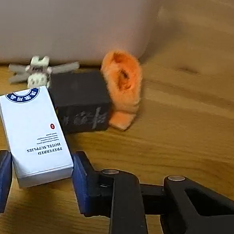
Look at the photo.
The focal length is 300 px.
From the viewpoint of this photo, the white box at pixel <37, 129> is 14.8cm away.
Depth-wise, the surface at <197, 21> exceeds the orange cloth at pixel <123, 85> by 13.7cm.
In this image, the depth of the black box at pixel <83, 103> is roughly 19.4cm.
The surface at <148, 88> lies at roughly 26.2cm from the camera.
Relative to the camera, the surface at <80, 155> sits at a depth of 12.8cm.
